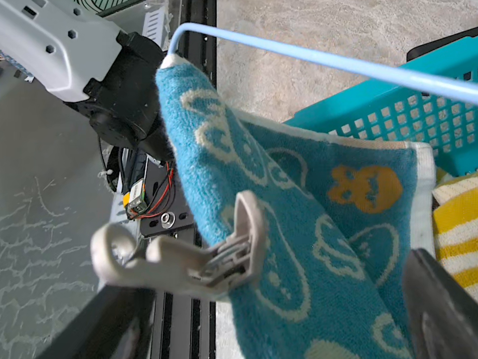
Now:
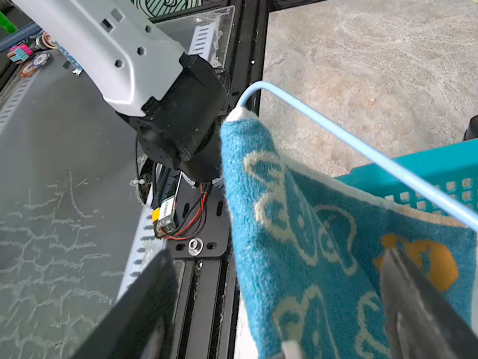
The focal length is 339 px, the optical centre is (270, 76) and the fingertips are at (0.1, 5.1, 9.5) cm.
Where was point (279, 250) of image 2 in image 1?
[223, 169]
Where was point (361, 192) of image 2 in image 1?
[305, 130]
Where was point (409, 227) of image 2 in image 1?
[355, 156]
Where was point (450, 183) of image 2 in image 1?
[384, 109]
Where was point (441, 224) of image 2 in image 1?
[383, 149]
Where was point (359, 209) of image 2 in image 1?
[305, 147]
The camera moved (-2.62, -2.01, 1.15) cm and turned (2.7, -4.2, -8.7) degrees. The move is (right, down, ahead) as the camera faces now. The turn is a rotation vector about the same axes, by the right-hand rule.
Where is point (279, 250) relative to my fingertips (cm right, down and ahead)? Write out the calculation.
Same point in image 1: (223, 169)
Lens distortion: small
Without the rotation = (223, 169) rotated by (-2.7, 4.2, 8.7) degrees = (233, 179)
Parallax in y = 179 − 250 = -71 px
Pixels from centre = 179 − 76 = 103 px
Depth = (focal length × move down − pixels from centre × move ahead) ÷ parallax = (339 × (-2.01) − 103 × 1.15) ÷ (-71) = (-681.39 − 118.45) ÷ (-71) = -799.84 ÷ (-71) = 11.3 cm
Right of the camera ≈ 0.3 cm
Down from the camera ≈ 5.4 cm
From the fingertips = (right, down, depth) − fingertips = (0.3, 5.4, 11.3) − (0.1, 5.1, 9.5) = (0.2, 0.3, 1.8) cm
If I closed now, would that point be between the fingertips? maybe
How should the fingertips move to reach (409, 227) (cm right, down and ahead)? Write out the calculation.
Same point in image 1: (355, 156)
Lens distortion: small
Without the rotation = (355, 156) rotated by (-2.7, 4.2, 8.7) degrees = (368, 189)
Parallax in x = 368 − 409 = -41 px
Pixels from centre = 368 − 270 = 98 px
Depth = (focal length × move right − pixels from centre × move ahead) ÷ parallax = (339 × (-2.62) − 98 × 1.15) ÷ (-41) = (-888.18 − 112.7) ÷ (-41) = -1000.88 ÷ (-41) = 24.4 cm
Right of the camera ≈ 10.0 cm
Down from the camera ≈ 10.1 cm
From the fingertips = (right, down, depth) − fingertips = (10.0, 10.1, 24.4) − (0.1, 5.1, 9.5) = (9.9, 5.0, 14.9) cm
If I closed now, would that point be between the fingertips? no
